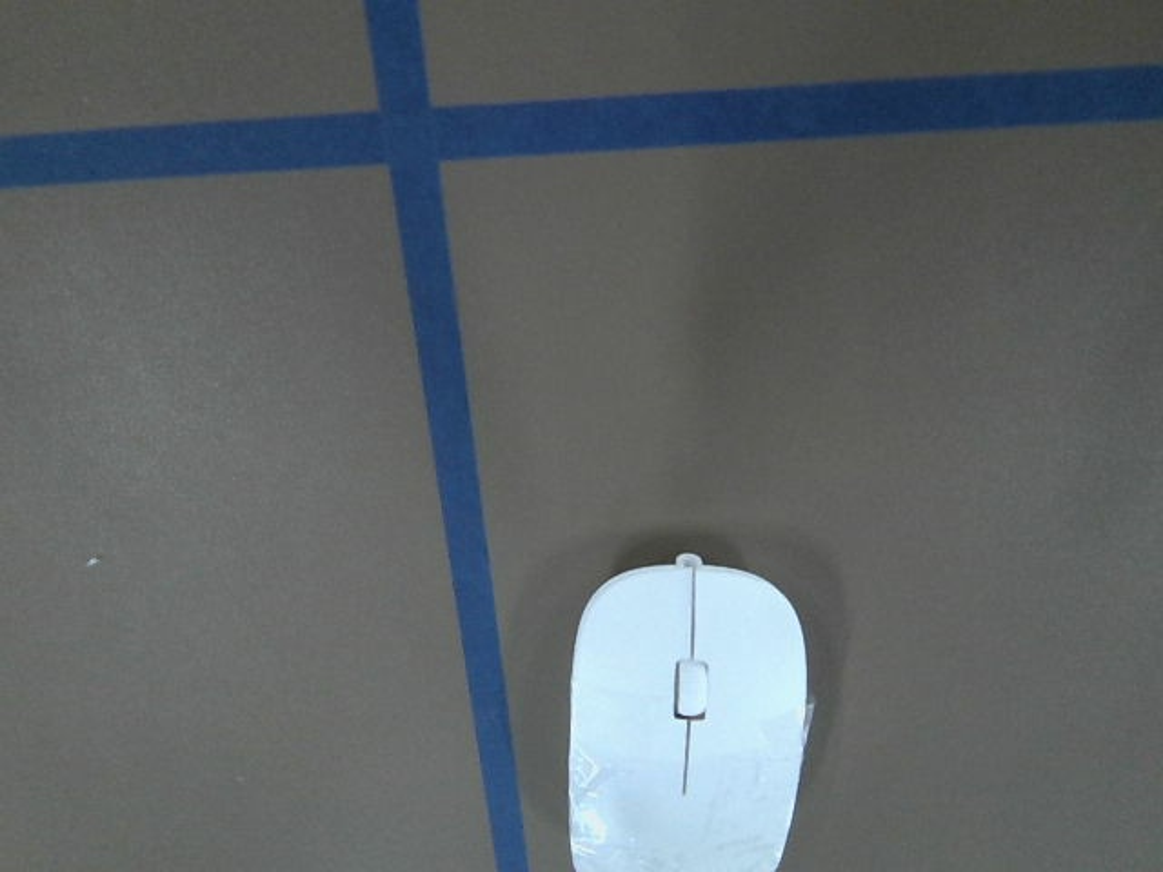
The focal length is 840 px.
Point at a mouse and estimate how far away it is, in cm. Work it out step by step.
Position in the image: (687, 680)
Endpoints: (571, 713), (809, 713)
Apparent span = 809 − 571 = 238 px
Real span ≈ 6.0 cm
Distance = focal length × real span ÷ apparent span = 840 × 6.0 ÷ 238 = 21.2 cm
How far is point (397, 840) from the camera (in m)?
0.262
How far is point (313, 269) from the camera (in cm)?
18.3
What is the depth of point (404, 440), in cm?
20.2
